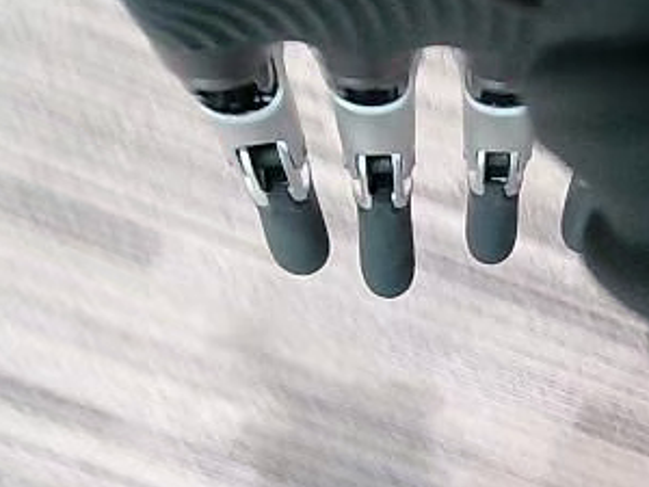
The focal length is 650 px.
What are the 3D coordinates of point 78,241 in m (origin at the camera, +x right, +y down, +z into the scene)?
(-0.167, 0.003, 0.503)

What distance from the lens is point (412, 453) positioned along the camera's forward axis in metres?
0.441

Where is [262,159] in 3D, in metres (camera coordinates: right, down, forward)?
(-0.012, -0.017, 0.152)

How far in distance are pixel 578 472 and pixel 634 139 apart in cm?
43.7

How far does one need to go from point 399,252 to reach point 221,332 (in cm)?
31.5

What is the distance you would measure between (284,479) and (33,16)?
37.4 centimetres

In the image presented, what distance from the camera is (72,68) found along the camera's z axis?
1.761ft

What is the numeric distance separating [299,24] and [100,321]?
1.432ft

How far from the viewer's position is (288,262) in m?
0.185

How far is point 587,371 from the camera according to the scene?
0.444 m

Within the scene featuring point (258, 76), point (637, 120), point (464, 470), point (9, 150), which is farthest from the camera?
point (9, 150)

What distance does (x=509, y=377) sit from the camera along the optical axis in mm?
449

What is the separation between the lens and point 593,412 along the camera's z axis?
434 millimetres

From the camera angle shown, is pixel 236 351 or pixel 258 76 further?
pixel 236 351

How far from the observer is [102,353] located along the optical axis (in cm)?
48.1

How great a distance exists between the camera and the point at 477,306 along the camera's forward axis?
0.467m

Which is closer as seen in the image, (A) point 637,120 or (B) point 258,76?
(A) point 637,120

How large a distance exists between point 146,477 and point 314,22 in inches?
16.99

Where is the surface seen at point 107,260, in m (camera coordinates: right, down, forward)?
(-0.148, 0.016, 0.498)

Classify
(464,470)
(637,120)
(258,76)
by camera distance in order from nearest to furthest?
(637,120)
(258,76)
(464,470)

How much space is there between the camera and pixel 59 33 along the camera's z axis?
54.5 cm

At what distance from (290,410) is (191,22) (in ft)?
1.290
